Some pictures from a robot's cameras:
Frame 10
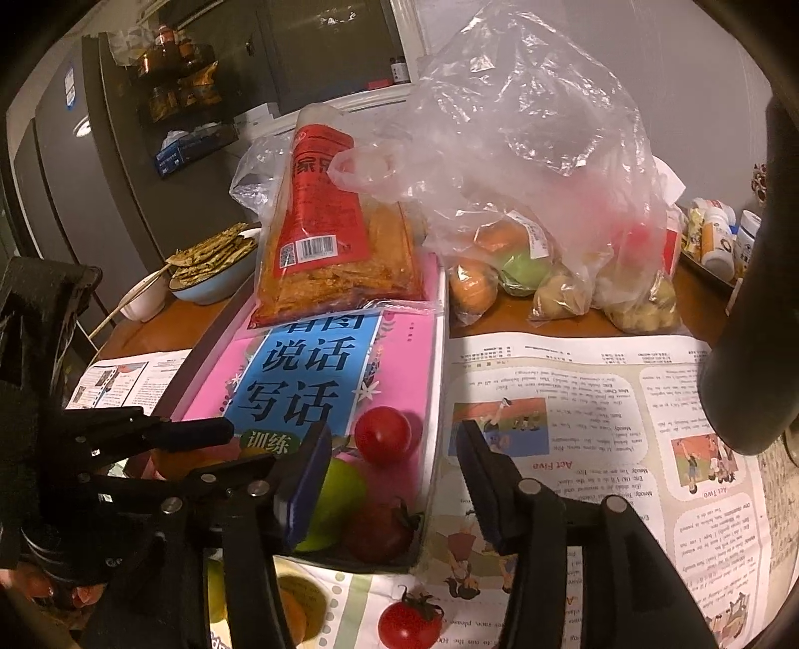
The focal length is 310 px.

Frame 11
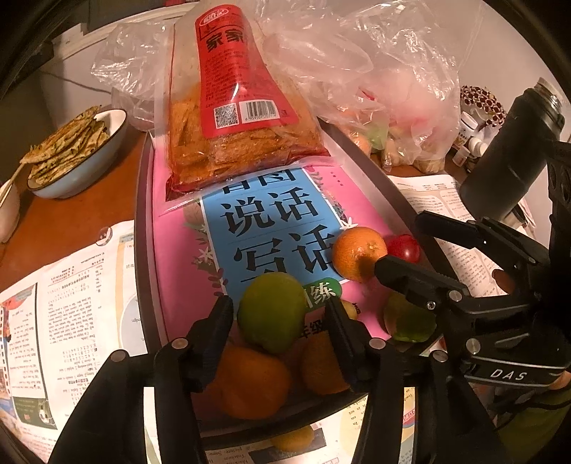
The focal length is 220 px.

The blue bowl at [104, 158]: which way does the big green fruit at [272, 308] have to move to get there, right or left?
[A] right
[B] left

[B]

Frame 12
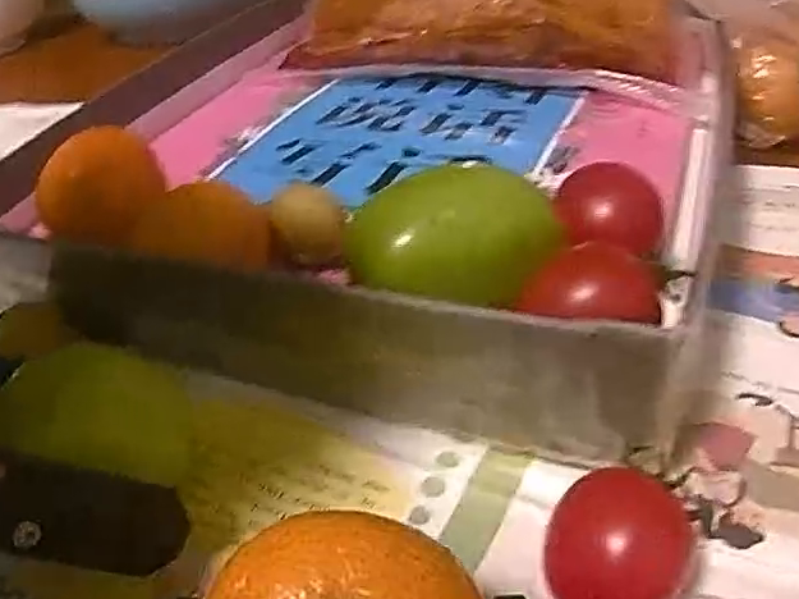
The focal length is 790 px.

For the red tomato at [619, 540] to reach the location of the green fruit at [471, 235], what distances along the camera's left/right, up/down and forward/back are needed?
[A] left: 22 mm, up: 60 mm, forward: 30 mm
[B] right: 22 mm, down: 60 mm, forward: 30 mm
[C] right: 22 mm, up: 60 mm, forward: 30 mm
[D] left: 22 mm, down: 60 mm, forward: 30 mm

[A]

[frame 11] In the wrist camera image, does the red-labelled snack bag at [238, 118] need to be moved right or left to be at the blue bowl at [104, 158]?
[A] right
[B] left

[B]

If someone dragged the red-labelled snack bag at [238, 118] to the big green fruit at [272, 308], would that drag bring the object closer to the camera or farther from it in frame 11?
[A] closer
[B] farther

[A]

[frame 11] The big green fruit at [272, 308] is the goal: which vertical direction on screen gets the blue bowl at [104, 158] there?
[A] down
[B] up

[A]

